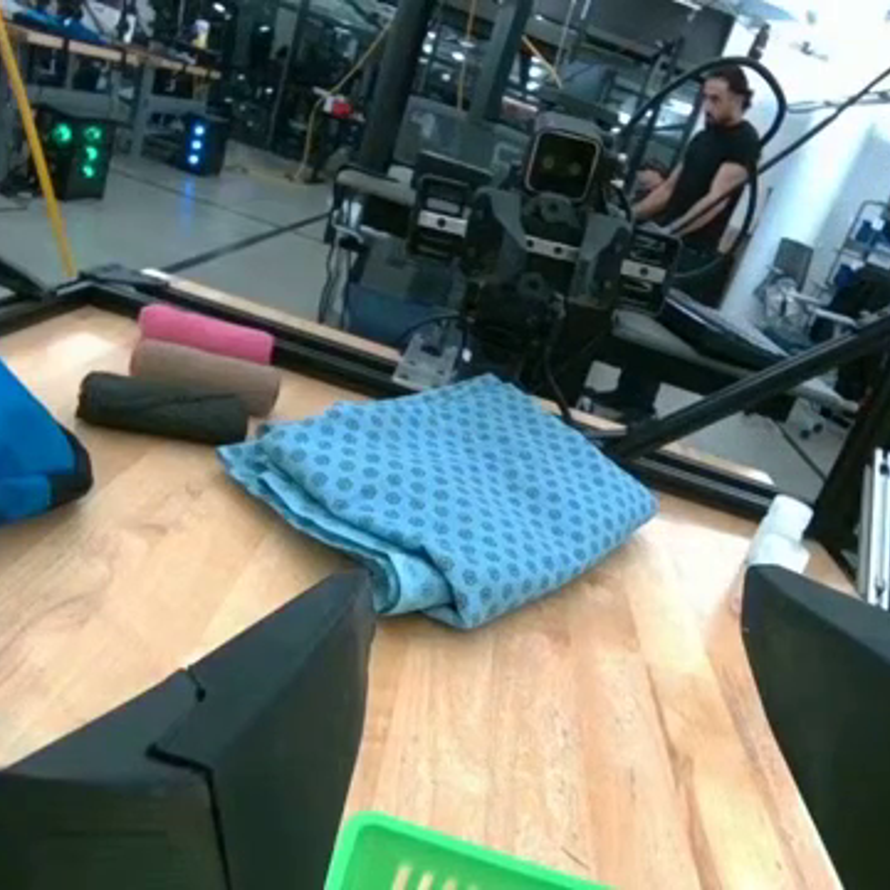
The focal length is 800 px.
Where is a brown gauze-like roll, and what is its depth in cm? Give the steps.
Location: (166, 362)
Opposite edges: (133, 349), (274, 395)
Apparent size = √((274 - 133)² + (395 - 349)²) = 148 px
Physical size ≈ 10.7 cm
Distance = focal length × physical size / apparent size = 800 × 10.7 / 148 = 57.8 cm
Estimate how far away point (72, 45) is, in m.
4.314
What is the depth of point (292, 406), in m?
0.669
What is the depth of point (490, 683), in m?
0.414
